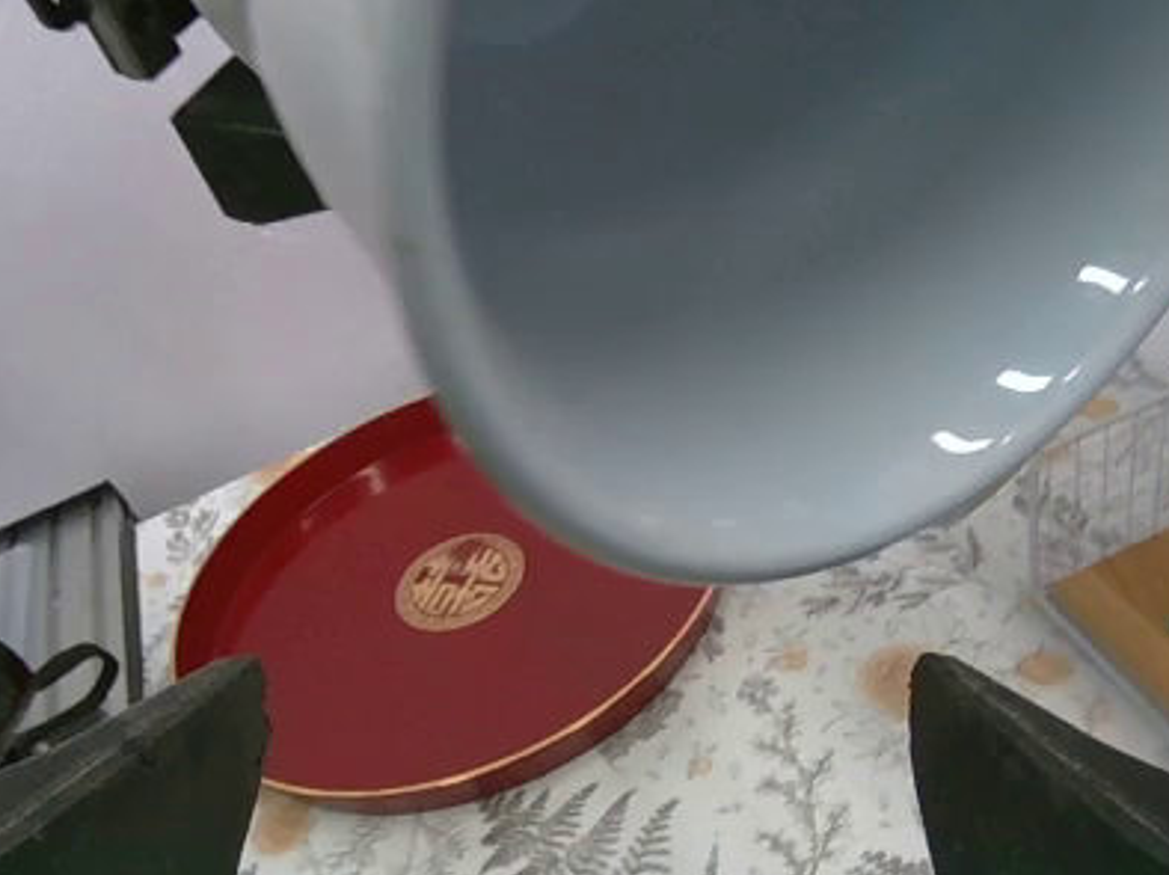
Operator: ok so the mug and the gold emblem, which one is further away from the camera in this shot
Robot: the gold emblem
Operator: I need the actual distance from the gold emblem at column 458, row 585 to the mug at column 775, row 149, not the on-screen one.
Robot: 50.7 centimeters
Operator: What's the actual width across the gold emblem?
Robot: 7.1 centimeters
